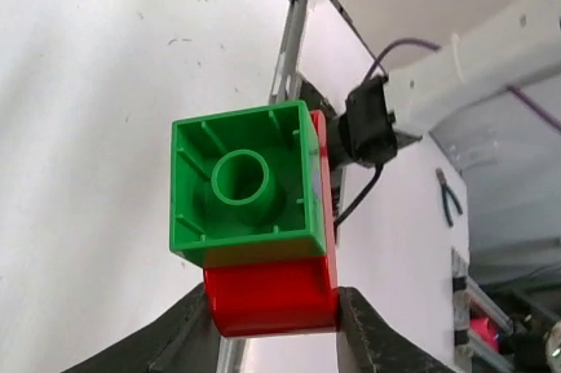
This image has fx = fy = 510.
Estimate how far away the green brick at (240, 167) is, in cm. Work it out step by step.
Actual size: about 3.5 cm
Opposite edges: (236, 111), (249, 263)
Size in pixels = sqrt((249 - 236)^2 + (263 - 111)^2) = 153 px
Distance from the camera = focal length * actual size / size in pixels = 510 * 3.5 / 153 = 11.7 cm
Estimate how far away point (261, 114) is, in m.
0.12
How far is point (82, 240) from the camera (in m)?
0.39
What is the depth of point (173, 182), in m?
0.11
